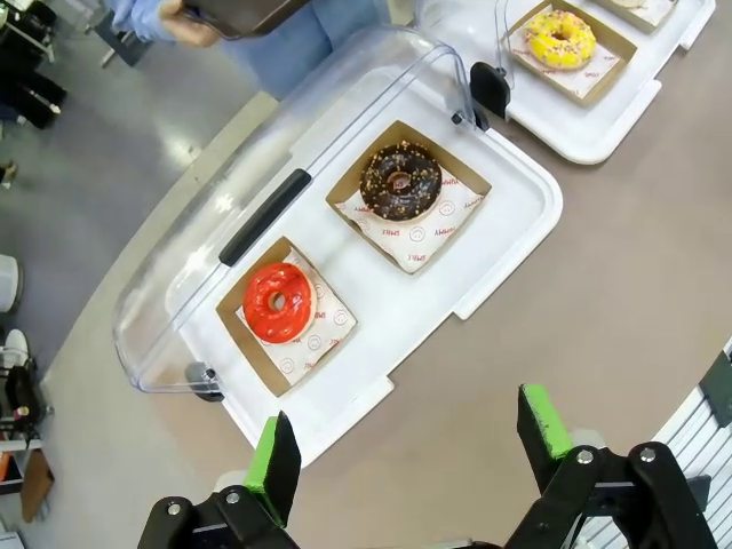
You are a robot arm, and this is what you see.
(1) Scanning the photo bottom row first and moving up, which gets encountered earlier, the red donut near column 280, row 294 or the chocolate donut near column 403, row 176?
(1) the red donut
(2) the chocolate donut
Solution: 1
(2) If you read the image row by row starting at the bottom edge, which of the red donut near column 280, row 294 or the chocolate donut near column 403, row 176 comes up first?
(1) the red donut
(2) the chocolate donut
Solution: 1
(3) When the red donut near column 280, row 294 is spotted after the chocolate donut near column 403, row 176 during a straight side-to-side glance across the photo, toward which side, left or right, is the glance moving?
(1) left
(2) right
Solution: 1
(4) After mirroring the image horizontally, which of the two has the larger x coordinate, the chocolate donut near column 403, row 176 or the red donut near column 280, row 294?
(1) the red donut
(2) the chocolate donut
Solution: 1
